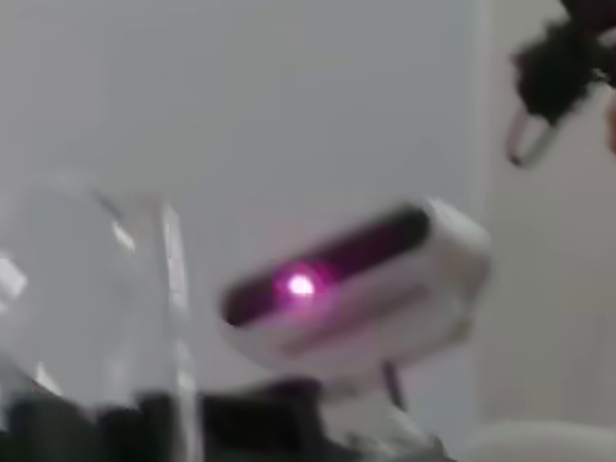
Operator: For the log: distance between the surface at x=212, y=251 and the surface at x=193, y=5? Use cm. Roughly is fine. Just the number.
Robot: 16
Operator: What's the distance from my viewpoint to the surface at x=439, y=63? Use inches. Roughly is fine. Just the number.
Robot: 32
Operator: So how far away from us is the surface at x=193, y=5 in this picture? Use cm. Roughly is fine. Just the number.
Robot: 82
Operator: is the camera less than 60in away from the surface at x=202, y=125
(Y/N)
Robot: Y
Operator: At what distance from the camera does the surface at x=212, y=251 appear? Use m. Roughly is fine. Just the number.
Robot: 0.79
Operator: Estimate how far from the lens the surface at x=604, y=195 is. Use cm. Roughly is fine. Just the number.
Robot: 158
